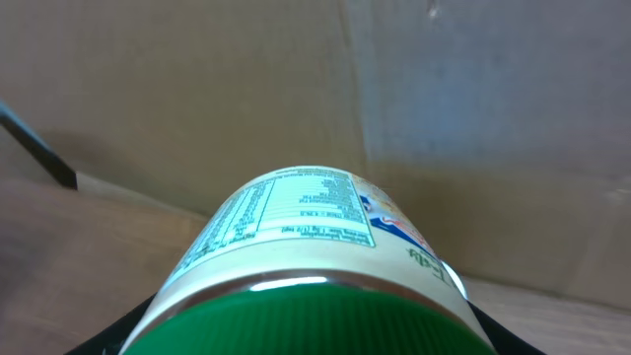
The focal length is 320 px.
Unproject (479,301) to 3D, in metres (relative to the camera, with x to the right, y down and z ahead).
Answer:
(0.136, 0.102, 0.258)

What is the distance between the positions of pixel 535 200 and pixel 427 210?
0.233 ft

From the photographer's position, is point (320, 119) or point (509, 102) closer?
point (509, 102)

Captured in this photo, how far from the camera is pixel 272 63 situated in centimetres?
20.9

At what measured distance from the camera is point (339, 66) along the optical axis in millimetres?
191

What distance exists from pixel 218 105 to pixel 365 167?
12.8 centimetres

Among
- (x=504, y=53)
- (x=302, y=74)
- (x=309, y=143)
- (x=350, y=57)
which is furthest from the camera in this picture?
(x=309, y=143)

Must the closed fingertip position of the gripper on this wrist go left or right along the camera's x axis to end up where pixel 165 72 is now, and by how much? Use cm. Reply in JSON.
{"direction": "left", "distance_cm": 11.9}

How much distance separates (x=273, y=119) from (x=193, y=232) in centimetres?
22.1

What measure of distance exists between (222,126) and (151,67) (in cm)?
7.3

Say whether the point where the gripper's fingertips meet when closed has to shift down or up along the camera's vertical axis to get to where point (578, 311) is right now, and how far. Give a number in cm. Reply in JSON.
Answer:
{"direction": "down", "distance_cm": 6.6}

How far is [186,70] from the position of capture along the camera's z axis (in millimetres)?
247

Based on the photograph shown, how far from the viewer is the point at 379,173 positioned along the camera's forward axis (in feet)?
0.79

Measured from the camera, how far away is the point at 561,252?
0.23 m

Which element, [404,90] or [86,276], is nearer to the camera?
[404,90]

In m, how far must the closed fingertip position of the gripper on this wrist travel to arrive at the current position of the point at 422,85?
0.14

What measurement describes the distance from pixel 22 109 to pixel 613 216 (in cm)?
64.4

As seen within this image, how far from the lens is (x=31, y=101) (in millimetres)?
405

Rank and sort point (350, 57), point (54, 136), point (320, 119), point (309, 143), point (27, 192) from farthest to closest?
point (27, 192)
point (54, 136)
point (309, 143)
point (320, 119)
point (350, 57)

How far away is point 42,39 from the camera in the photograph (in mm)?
296

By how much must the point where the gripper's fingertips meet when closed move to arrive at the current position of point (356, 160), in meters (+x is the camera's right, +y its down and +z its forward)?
(0.033, -0.047, 0.146)

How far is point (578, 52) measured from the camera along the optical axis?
140 millimetres

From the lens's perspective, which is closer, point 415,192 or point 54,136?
point 415,192

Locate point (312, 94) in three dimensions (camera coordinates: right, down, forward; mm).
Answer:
(0, -55, 214)

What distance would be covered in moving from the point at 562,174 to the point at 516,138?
0.119ft

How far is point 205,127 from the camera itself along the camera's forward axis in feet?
0.95

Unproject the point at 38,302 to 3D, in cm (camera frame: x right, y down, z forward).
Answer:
(-31.8, 14.6, 36.8)
